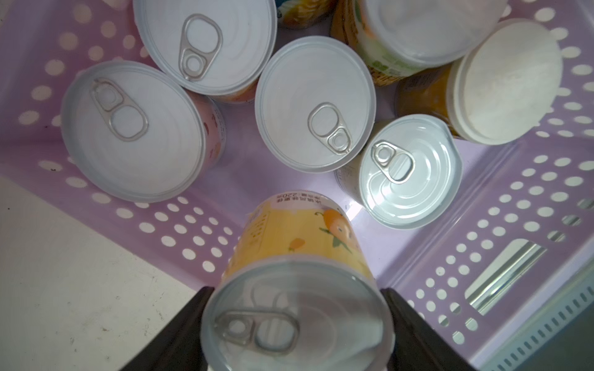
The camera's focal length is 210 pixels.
**Question:** Exceeds 10 cm in width: the white-lidded can located at <314, 91>? Reply YES or NO.
**Answer:** NO.

**Question:** Which is the more faraway one, the white-lidded can located at <314, 91> or the yellow can located at <298, 312>?
**Answer:** The white-lidded can.

**Question:** Please give distance of the white-lidded can located at <314, 91> from the yellow can located at <298, 312>. (in cm)
**Answer:** 11.0 cm.

